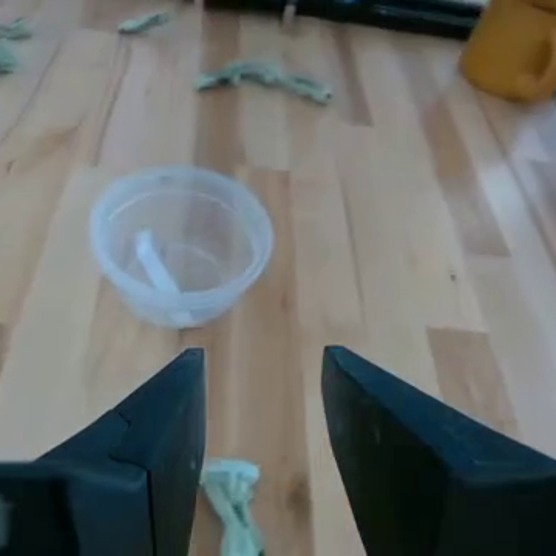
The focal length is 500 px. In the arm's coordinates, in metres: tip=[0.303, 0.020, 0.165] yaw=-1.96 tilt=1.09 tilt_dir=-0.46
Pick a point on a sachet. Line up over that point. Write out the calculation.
Sachet: pixel (230, 498)
Going straight down, the gripper lands: below the image
Offset right in the image ~ 0.015 m
Offset up in the image ~ 0.030 m
Image right, in the arm's axes = (cos(yaw), sin(yaw)) = (cos(-1.96), sin(-1.96)) = (-0.379, -0.925)
Image up, in the arm's axes = (-sin(yaw), cos(yaw)) = (0.925, -0.379)
Move = offset right * image right + offset up * image up = 0.015 * (-0.379, -0.925) + 0.030 * (0.925, -0.379) = (0.022, -0.025) m
Target = tip + move = (0.303, 0.020) + (0.022, -0.025) = (0.325, -0.005) m
Distance to move = sqrt(0.022**2 + (-0.025)**2) = 0.033 m
Lined up before the move (within 0.02 m)? 0.033 >= 0.02, so no
